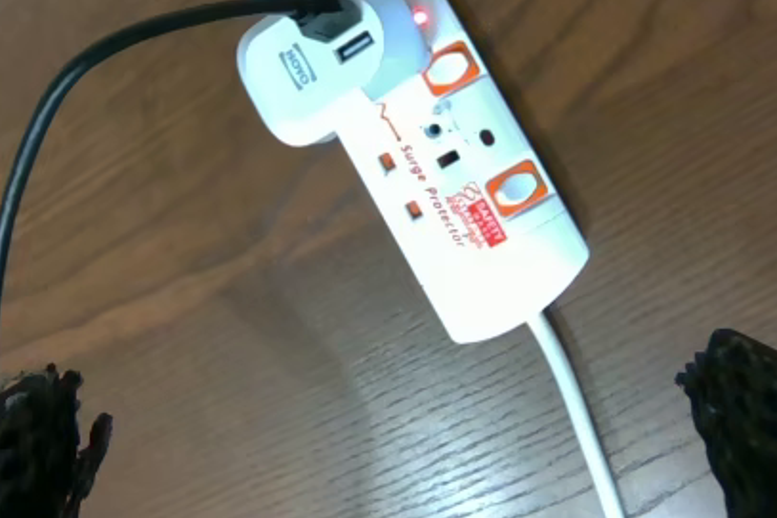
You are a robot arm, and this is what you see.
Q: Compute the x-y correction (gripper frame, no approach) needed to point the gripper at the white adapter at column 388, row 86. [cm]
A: 0.8 right, then 0.9 up
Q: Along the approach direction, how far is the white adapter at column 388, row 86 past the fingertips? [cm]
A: 14.4
